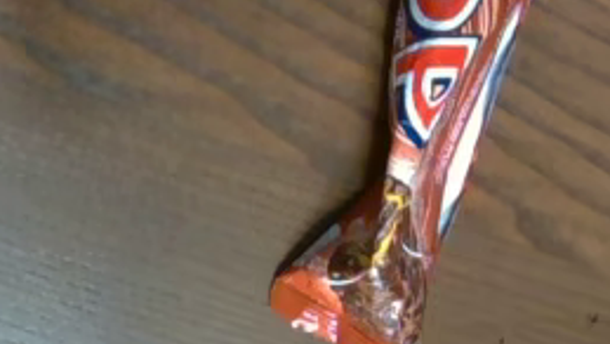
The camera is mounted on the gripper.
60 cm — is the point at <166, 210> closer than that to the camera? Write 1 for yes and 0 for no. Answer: 1
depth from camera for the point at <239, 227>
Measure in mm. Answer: 251 mm
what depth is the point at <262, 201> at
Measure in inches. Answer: 9.9 in
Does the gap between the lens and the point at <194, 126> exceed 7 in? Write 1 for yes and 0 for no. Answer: 1
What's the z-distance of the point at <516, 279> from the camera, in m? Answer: 0.288 m
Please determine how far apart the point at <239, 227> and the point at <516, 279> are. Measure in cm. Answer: 10.6 cm
